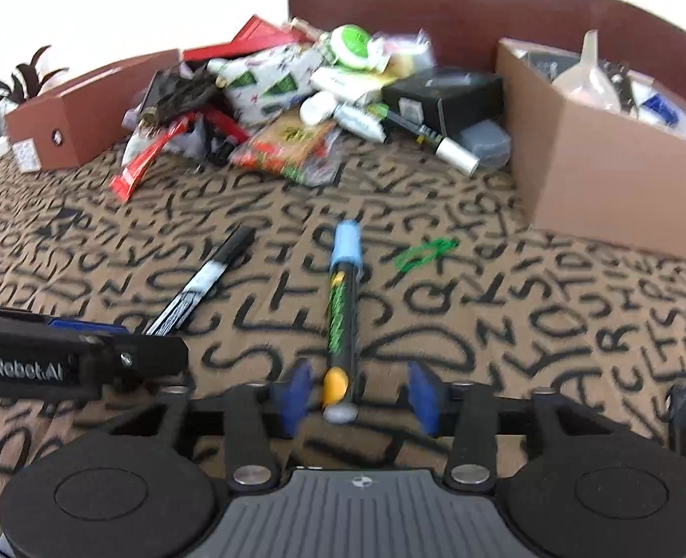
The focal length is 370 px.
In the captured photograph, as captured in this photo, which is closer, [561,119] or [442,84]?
[561,119]

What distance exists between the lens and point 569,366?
0.17m

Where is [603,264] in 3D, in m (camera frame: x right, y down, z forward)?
(0.204, -0.011, 0.239)

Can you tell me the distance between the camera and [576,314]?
203 mm

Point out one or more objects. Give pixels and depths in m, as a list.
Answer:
- blue-capped marker (342, 318): 0.188 m
- cardboard box (615, 174): 0.218 m

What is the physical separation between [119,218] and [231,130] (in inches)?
6.33

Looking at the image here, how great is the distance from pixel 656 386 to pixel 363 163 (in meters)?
0.32

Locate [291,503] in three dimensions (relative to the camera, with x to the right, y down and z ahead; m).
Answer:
(-0.008, 0.035, 0.049)

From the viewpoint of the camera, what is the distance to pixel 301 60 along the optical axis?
364mm

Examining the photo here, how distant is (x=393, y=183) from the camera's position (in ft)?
1.06

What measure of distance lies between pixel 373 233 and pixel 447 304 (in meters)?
0.08

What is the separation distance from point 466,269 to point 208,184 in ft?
0.83

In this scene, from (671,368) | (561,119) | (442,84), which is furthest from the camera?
(442,84)

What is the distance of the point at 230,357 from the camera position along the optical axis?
7.36 inches

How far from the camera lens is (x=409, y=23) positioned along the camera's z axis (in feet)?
1.42

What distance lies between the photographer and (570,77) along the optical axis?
27.6 cm

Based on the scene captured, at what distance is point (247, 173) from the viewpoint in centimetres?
34.7

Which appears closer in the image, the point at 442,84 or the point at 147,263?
the point at 147,263
